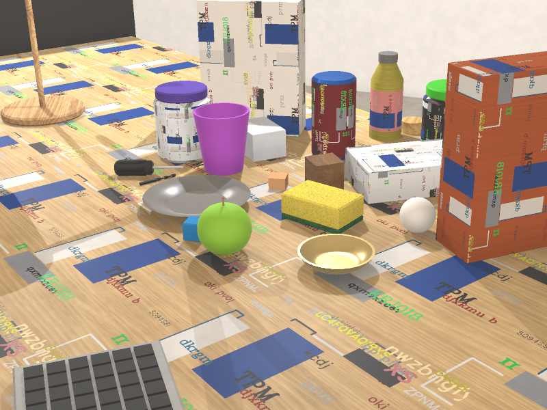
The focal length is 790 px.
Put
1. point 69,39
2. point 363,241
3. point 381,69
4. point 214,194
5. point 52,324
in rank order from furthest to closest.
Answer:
point 69,39 > point 381,69 > point 214,194 > point 363,241 > point 52,324

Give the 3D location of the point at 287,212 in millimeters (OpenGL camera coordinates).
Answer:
(17, -9, -988)

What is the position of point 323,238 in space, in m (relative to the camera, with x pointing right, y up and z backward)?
(0.057, -0.038, -0.906)

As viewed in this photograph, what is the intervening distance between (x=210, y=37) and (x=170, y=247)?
455 mm

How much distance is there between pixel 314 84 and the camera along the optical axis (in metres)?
1.150

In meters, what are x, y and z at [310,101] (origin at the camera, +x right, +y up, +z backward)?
(0.068, 0.193, -1.474)

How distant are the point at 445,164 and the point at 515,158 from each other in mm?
77

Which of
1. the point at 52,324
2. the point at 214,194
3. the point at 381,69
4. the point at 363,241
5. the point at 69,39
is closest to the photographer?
the point at 52,324

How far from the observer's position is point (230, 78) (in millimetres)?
1276

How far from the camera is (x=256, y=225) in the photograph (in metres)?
0.978

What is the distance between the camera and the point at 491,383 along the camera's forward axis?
677mm

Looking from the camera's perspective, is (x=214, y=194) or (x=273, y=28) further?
(x=273, y=28)

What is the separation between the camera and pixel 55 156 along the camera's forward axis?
1.222 meters

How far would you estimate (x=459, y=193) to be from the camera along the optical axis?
86.7 centimetres

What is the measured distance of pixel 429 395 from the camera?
664mm

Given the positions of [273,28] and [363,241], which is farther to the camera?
[273,28]

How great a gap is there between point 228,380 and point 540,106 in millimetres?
434

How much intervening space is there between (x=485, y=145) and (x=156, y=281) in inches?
14.83

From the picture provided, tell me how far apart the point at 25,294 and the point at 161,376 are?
23.9 cm

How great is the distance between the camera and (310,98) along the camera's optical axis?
149.1 centimetres

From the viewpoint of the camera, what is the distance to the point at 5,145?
1.277 m

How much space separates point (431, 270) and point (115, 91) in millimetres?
898
